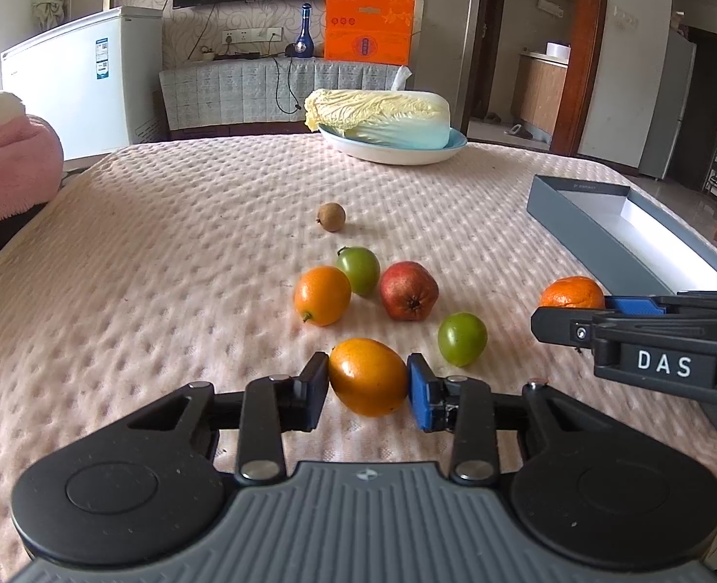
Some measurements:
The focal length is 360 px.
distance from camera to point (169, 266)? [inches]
9.4 inches
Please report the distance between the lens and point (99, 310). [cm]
19.6 centimetres
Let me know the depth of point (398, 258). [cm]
26.7 centimetres
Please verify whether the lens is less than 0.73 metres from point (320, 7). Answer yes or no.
no
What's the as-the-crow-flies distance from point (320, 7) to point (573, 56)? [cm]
187.6 centimetres
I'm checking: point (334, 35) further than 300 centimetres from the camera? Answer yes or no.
no
